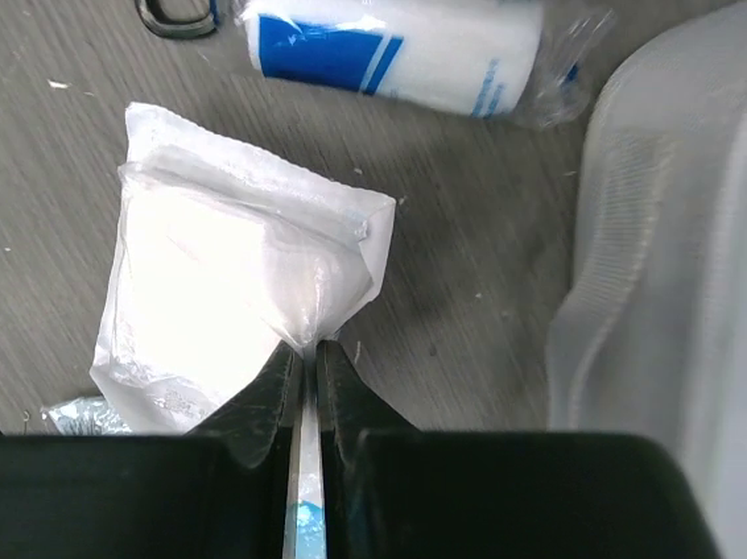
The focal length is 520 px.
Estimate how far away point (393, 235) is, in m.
0.19
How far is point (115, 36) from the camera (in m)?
0.18
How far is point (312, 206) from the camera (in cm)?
14.8
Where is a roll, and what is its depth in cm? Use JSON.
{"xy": [434, 45], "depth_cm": 14.1}
